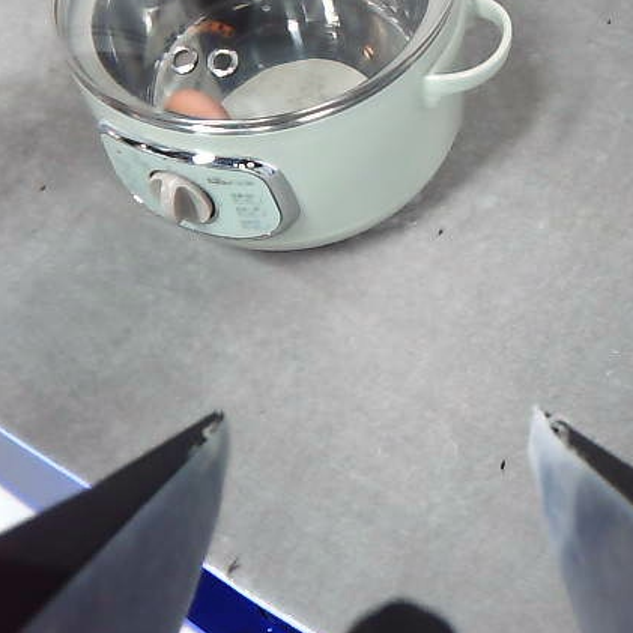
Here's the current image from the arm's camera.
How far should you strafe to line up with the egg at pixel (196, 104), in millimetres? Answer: left: 123 millimetres
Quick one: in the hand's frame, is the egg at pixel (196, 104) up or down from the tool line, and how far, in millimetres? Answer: up: 31 millimetres
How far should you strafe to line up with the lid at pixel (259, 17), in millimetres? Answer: left: 94 millimetres
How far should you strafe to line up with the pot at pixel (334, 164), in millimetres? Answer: left: 32 millimetres
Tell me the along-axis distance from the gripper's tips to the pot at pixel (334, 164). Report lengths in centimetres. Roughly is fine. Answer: 26 centimetres
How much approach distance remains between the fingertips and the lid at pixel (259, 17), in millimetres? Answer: 410 millimetres
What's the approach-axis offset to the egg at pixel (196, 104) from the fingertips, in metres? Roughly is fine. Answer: 0.33 metres
